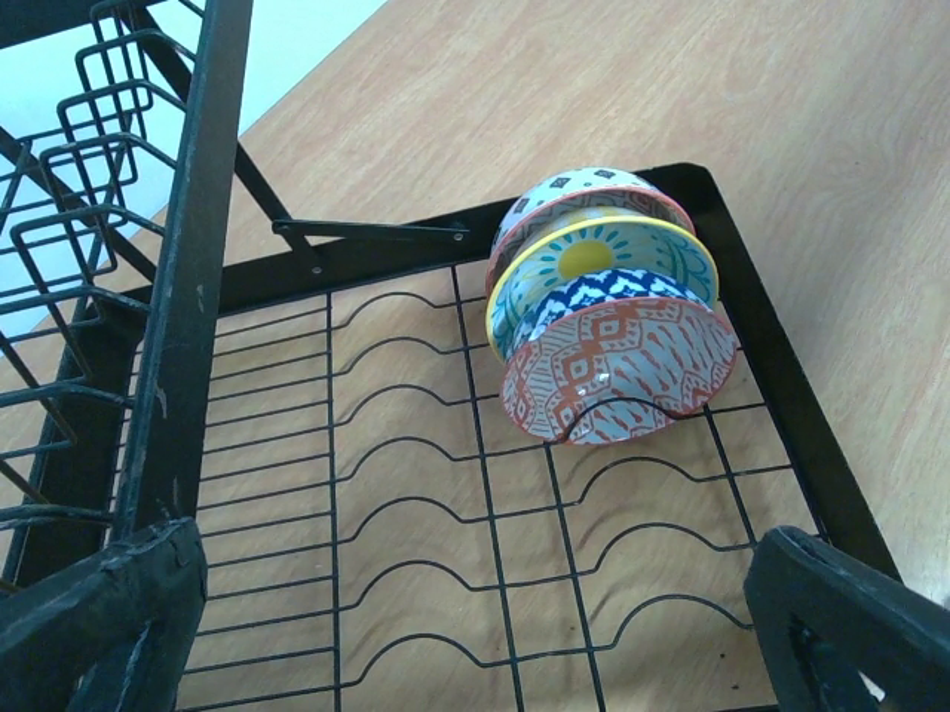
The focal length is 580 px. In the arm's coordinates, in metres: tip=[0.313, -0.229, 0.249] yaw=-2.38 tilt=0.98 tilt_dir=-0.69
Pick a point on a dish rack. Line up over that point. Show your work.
Dish rack: pixel (269, 456)
Going straight down, the gripper lands at: (555, 644)
Gap right in the image: about -0.181 m
Gap up in the image: about 0.110 m
Image right, in the arm's axes = (cos(yaw), sin(yaw)) = (cos(-2.38), sin(-2.38)) = (-0.724, -0.690)
Image up, in the arm's axes = (-sin(yaw), cos(yaw)) = (0.690, -0.724)
Move = gap right * image right + gap up * image up = -0.181 * (-0.724, -0.690) + 0.110 * (0.690, -0.724) = (0.207, 0.045) m
Target = tip + move = (0.313, -0.229) + (0.207, 0.045) = (0.520, -0.184) m
Distance to move = sqrt(0.207^2 + 0.045^2) = 0.212 m
Lined up to begin with (within 0.02 m)? 0.212 >= 0.02, so no
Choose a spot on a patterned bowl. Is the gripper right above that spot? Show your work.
Patterned bowl: pixel (575, 189)
Going straight down, the gripper lands at: (555, 644)
Gap right in the image: about 0.028 m
Gap up in the image: about 0.193 m
Image right, in the arm's axes = (cos(yaw), sin(yaw)) = (cos(-2.38), sin(-2.38)) = (-0.724, -0.690)
Image up, in the arm's axes = (-sin(yaw), cos(yaw)) = (0.690, -0.724)
Move = gap right * image right + gap up * image up = 0.028 * (-0.724, -0.690) + 0.193 * (0.690, -0.724) = (0.113, -0.159) m
Target = tip + move = (0.313, -0.229) + (0.113, -0.159) = (0.426, -0.388) m
Distance to move = sqrt(0.113^2 + (-0.159)^2) = 0.195 m
Lined up (within 0.02 m)? 0.195 >= 0.02, so no
